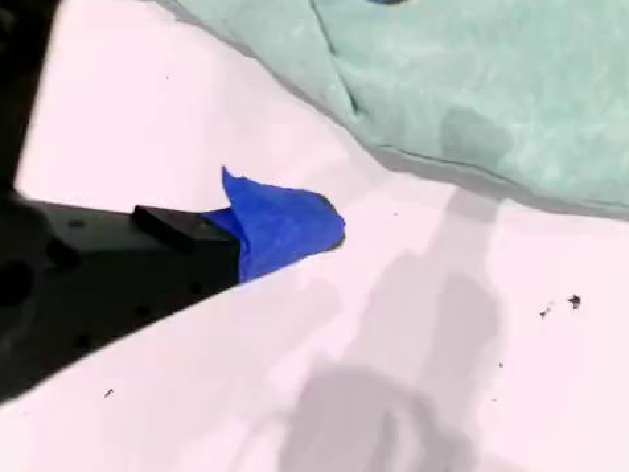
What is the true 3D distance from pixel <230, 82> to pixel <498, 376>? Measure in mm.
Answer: ~172 mm
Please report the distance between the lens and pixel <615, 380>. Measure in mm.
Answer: ~133 mm
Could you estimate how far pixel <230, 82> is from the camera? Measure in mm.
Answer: ~248 mm
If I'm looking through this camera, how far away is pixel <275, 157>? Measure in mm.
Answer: ~221 mm
